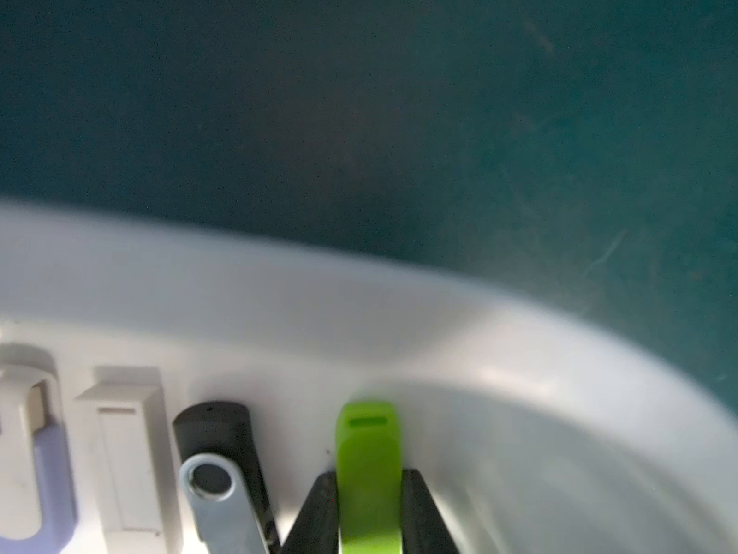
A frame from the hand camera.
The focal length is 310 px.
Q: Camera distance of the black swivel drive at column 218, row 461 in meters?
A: Somewhere near 0.09 m.
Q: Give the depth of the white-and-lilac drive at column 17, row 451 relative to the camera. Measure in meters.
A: Depth: 0.09 m.
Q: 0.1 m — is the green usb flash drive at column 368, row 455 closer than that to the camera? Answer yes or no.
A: Yes.
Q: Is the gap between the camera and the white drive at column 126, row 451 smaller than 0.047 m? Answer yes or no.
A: No.
